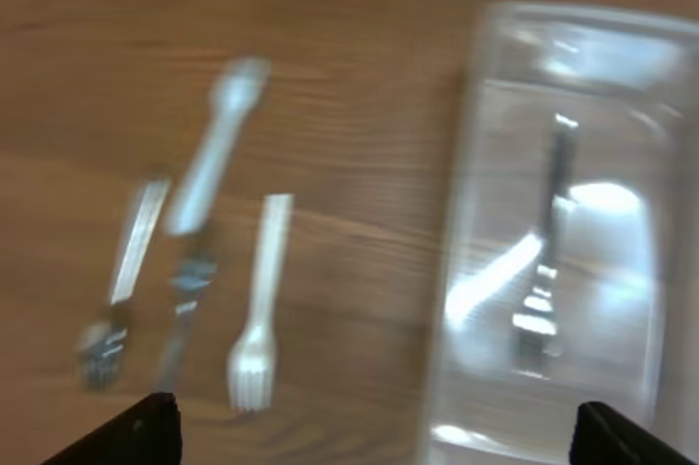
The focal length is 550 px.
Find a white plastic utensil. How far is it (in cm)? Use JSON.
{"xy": [238, 86], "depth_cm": 45.1}
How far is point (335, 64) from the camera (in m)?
0.455
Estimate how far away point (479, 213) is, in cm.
43.3
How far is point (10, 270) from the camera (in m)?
0.436
